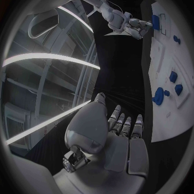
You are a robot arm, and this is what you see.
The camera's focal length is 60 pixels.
What is the range offset of the surface at (61,76) behind the surface at (54,56)?
Answer: Roughly 0.97 metres.
Tell me the distance between the camera and the surface at (57,69).
Answer: Roughly 1.86 metres.
Under 4 metres from the camera, the surface at (65,73)?
Answer: Yes.
Determine the distance from the surface at (61,92) to the surface at (62,65).
Answer: Roughly 0.93 metres.
Estimate the camera's range to the surface at (58,48).
Answer: Roughly 1.73 metres.
